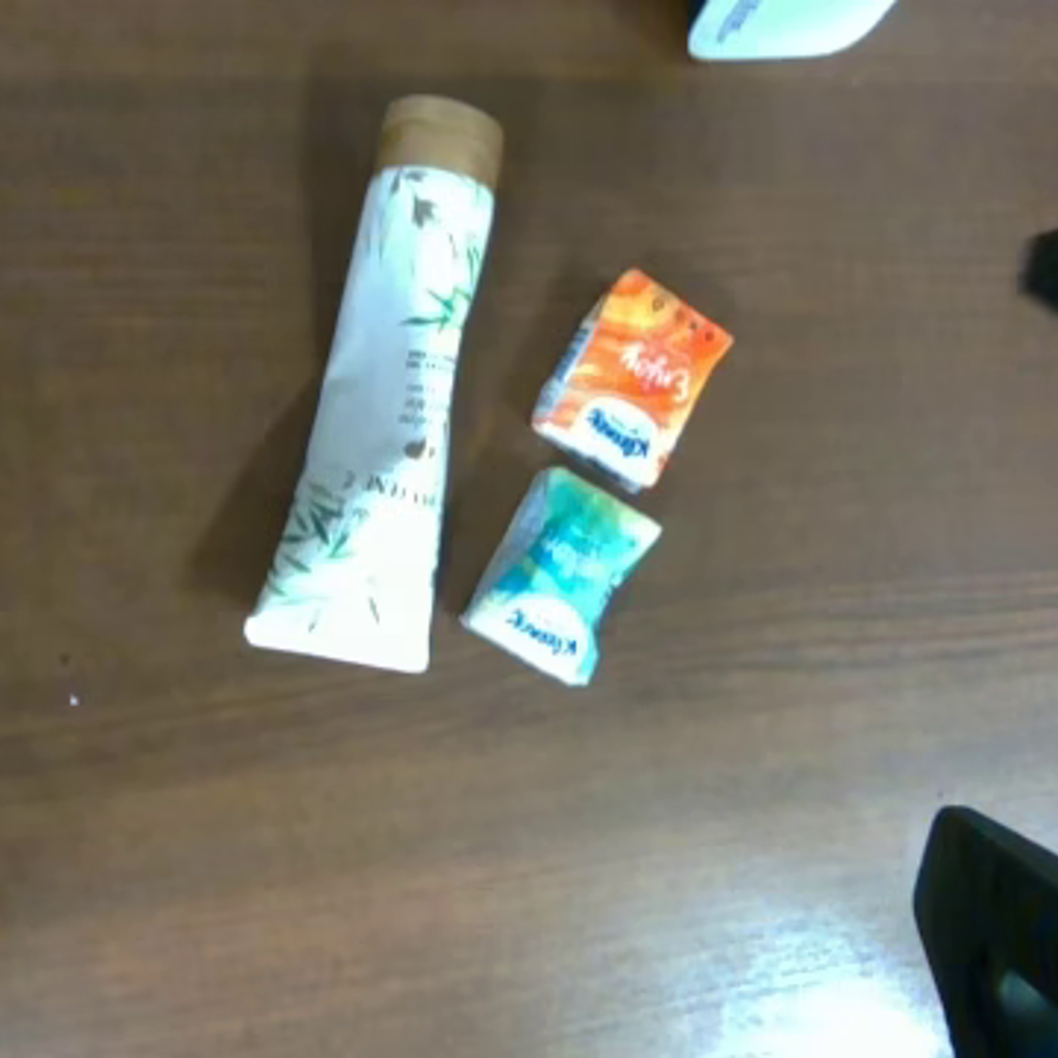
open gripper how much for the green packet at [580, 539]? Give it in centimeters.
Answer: approx. 4.8 cm
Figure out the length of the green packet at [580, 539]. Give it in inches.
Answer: approx. 2.9 in
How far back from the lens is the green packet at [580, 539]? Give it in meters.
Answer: approx. 0.366 m
